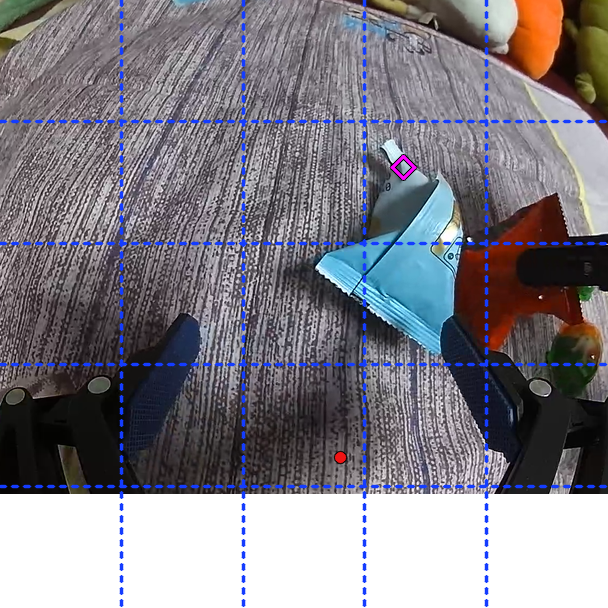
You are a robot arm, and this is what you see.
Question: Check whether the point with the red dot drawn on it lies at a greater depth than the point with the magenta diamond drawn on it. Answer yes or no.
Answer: no

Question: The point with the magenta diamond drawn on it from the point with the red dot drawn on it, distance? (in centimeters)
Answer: ~15.3 cm

